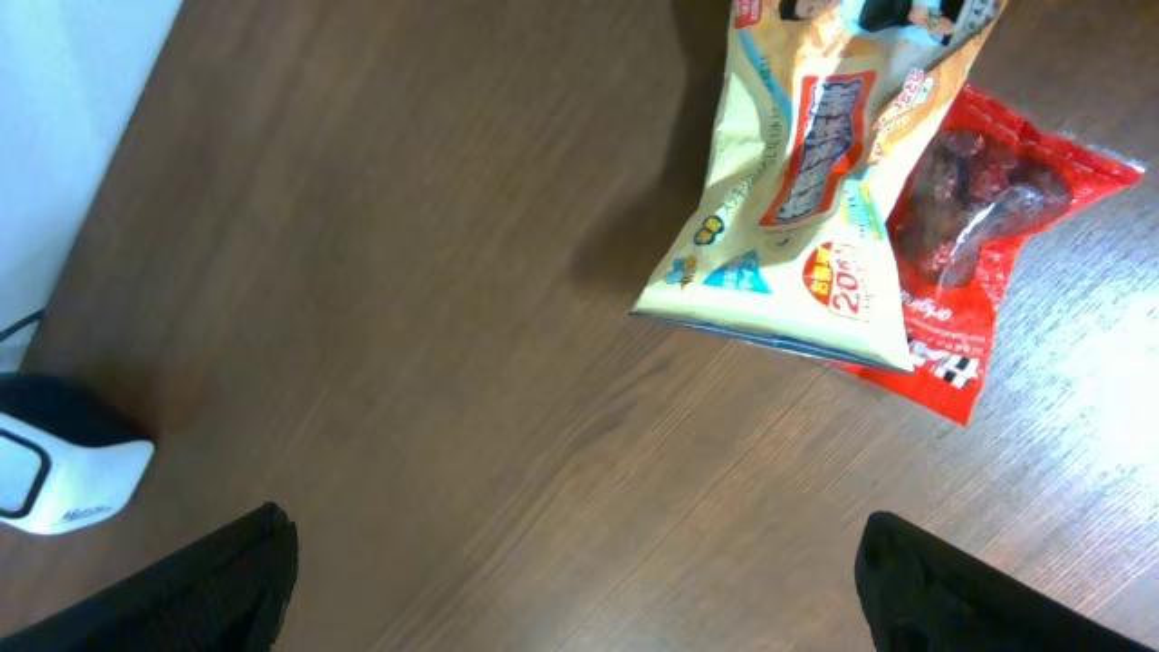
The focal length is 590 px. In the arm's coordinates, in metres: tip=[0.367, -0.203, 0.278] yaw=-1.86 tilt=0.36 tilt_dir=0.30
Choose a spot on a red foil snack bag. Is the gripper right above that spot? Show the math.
Red foil snack bag: pixel (1004, 178)
Where the gripper would land: (670, 322)
Error right in the picture ≈ 0.160 m
Error up in the picture ≈ 0.082 m
Picture right, in the arm's axes = (cos(yaw), sin(yaw)) = (cos(-1.86), sin(-1.86)) = (-0.285, -0.958)
Picture up, in the arm's axes = (-sin(yaw), cos(yaw)) = (0.958, -0.285)
Move = error right × picture right + error up × picture up = 0.160 × (-0.285, -0.958) + 0.082 × (0.958, -0.285) = (0.033, -0.177) m
Goal = tip + move = (0.367, -0.203) + (0.033, -0.177) = (0.400, -0.380) m
Distance to move = √(0.033² + (-0.177)²) = 0.180 m
Lined up (within 0.02 m)? 0.180 ≥ 0.02, so no
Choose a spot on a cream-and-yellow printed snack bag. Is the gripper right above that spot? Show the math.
Cream-and-yellow printed snack bag: pixel (846, 69)
Where the gripper would land: (670, 322)
Error right in the picture ≈ 0.084 m
Error up in the picture ≈ 0.134 m
Picture right, in the arm's axes = (cos(yaw), sin(yaw)) = (cos(-1.86), sin(-1.86)) = (-0.285, -0.958)
Picture up, in the arm's axes = (-sin(yaw), cos(yaw)) = (0.958, -0.285)
Move = error right × picture right + error up × picture up = 0.084 × (-0.285, -0.958) + 0.134 × (0.958, -0.285) = (0.104, -0.119) m
Goal = tip + move = (0.367, -0.203) + (0.104, -0.119) = (0.471, -0.322) m
Distance to move = √(0.104² + (-0.119)²) = 0.158 m
Lined up (within 0.02 m)? 0.158 ≥ 0.02, so no
